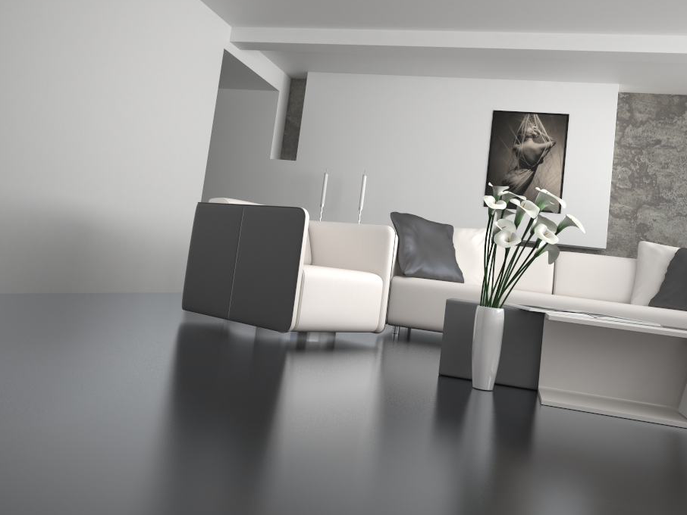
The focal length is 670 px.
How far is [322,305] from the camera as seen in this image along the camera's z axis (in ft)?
11.1

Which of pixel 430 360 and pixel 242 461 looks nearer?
pixel 242 461

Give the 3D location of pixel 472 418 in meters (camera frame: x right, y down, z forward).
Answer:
(0.38, 0.47, 2.03)

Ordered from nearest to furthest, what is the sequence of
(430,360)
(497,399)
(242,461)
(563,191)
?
(242,461) → (497,399) → (430,360) → (563,191)

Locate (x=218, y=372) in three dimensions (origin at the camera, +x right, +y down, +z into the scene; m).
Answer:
(-0.41, 0.38, 2.26)

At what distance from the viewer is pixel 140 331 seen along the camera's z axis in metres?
3.05

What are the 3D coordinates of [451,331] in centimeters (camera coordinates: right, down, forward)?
(45, 31, 283)

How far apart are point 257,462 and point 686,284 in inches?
148

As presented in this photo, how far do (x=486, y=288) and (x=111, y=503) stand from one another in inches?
70.3

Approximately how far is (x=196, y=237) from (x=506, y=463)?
101 inches

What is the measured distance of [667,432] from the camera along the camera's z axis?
2.19 metres

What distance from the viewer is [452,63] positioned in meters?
6.41

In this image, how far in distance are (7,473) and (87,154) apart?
369 centimetres

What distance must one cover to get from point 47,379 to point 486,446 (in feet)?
3.83

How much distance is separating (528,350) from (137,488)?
195 centimetres

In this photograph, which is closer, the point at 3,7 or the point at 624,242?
the point at 3,7

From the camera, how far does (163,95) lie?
205 inches

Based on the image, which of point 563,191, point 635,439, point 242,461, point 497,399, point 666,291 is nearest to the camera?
point 242,461

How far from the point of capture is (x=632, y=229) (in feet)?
21.6

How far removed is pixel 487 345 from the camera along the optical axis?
2570 mm

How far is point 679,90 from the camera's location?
637 cm

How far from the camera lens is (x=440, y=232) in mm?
4735
